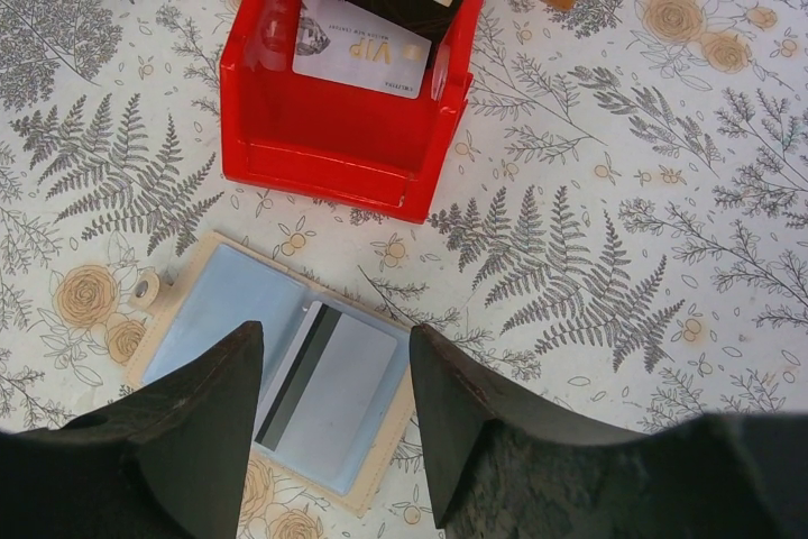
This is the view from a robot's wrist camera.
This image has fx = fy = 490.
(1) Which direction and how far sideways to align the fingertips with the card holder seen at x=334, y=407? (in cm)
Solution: 0.1 cm to the left
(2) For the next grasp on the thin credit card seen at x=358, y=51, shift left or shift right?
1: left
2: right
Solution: 2
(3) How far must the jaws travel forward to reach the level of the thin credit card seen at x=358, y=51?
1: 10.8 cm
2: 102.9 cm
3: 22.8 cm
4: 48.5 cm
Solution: 3
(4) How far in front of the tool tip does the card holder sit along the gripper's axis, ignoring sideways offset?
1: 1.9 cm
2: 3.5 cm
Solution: 2
